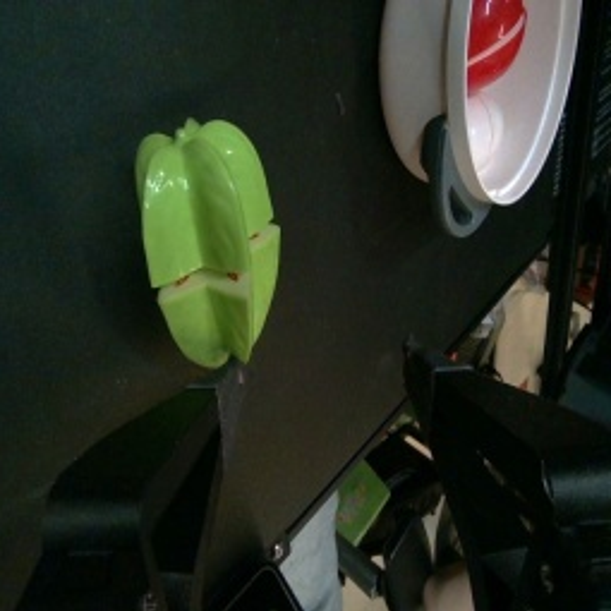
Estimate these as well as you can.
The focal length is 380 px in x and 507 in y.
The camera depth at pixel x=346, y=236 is 202 mm.
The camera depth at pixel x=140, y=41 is 126 mm.
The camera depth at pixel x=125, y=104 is 128 mm.
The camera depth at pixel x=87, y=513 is 69 mm.
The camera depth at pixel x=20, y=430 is 129 mm.
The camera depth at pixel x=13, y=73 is 109 mm.
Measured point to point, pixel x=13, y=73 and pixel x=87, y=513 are 100 mm apart.
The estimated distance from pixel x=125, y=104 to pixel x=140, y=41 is 16 mm.
